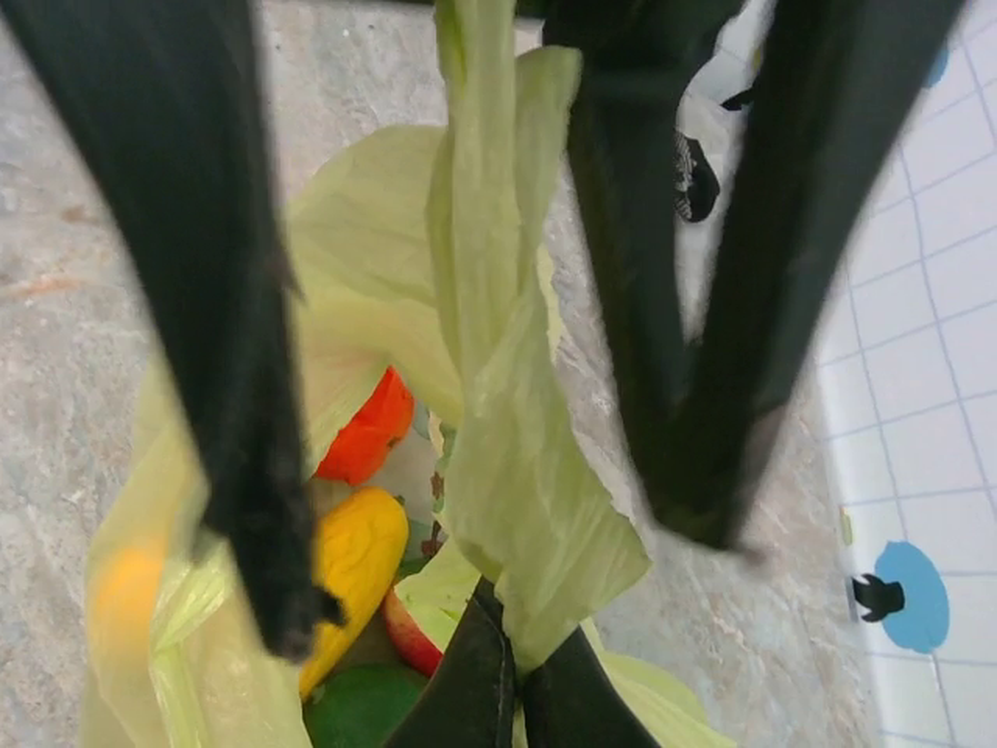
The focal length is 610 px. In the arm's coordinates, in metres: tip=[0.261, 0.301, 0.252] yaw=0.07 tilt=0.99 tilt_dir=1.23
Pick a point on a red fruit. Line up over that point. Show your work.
Red fruit: at (413, 645)
Where the gripper would land: (517, 597)
Offset right in the image ≈ 0.073 m (measured parallel to the ground, though from here the point appears left of the landing spot)
Offset up in the image ≈ -0.006 m
Image right, in the arm's axes = (cos(yaw), sin(yaw)) = (cos(0.07), sin(0.07)) = (0.998, 0.070)
Image up, in the arm's axes = (-sin(yaw), cos(yaw)) = (-0.070, 0.998)
Move = offset right · image right + offset up · image up = 0.073 · (0.998, 0.070) + (-0.006) · (-0.070, 0.998) = (0.073, -0.001) m
Goal = tip + move = (0.261, 0.301) + (0.073, -0.001) = (0.334, 0.300) m
Length of the move = √(0.073² + (-0.001)²) = 0.073 m
Lined up already (within 0.02 m)? 0.073 ≥ 0.02, so no
